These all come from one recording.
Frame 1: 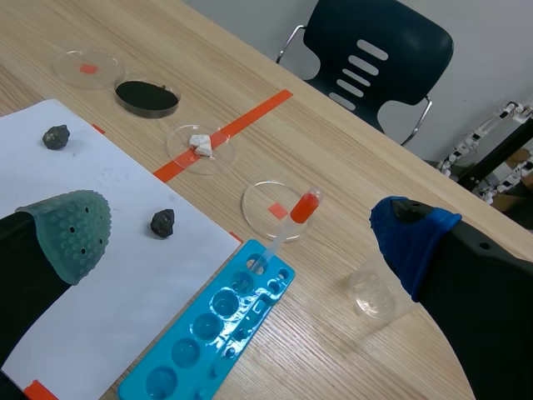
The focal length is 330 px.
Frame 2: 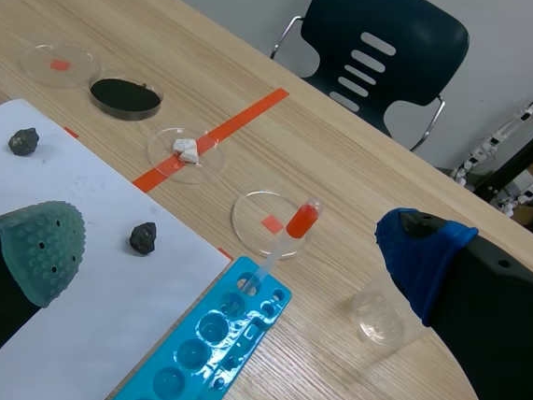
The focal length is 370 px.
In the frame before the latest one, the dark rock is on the left.
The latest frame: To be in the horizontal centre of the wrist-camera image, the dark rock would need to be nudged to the right.
